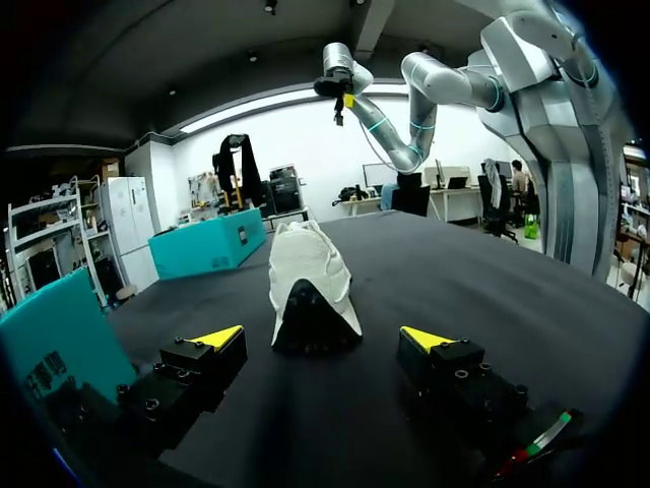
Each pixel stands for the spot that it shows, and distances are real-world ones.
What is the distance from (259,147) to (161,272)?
3.08m

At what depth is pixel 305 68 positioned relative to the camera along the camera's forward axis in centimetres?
236.2

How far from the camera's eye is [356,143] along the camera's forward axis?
306.7 centimetres

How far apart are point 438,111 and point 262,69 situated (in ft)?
10.00

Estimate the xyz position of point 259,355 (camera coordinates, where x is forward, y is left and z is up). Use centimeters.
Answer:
(19.5, 6.5, -10.9)

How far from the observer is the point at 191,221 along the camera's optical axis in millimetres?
3201

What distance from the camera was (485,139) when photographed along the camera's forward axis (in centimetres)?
291.3

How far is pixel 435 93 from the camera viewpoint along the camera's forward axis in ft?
1.30

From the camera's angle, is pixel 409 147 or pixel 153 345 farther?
pixel 409 147

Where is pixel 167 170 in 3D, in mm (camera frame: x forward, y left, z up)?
(2892, 2779, 1408)

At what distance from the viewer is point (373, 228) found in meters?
0.73

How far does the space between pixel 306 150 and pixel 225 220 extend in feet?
9.66

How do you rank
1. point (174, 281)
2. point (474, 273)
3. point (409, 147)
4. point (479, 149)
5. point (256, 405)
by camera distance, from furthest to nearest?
point (479, 149) → point (409, 147) → point (174, 281) → point (474, 273) → point (256, 405)

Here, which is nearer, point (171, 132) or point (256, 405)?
point (256, 405)

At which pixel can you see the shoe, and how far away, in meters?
(307, 288), 0.165 meters

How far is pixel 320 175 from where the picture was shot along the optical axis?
316.9cm

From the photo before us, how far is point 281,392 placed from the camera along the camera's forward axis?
145 millimetres

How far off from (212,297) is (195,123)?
3432 millimetres
